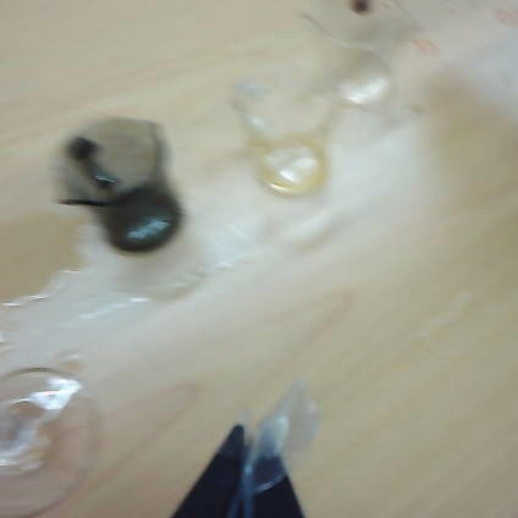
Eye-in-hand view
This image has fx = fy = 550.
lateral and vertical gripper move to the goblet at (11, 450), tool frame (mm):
140 to the left and 157 down
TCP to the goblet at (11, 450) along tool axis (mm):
126
